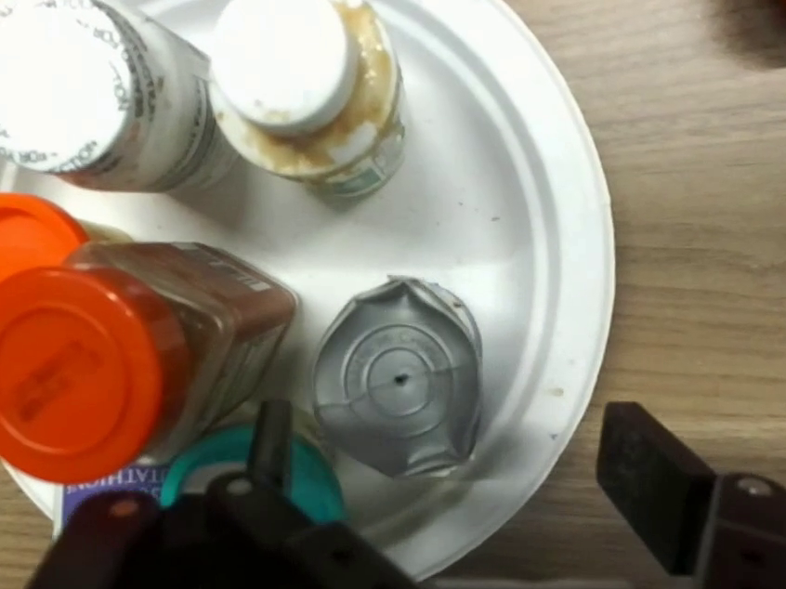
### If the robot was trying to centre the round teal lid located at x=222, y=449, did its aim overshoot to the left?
no

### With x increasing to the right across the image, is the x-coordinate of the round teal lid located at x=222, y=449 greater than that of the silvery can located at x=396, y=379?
no

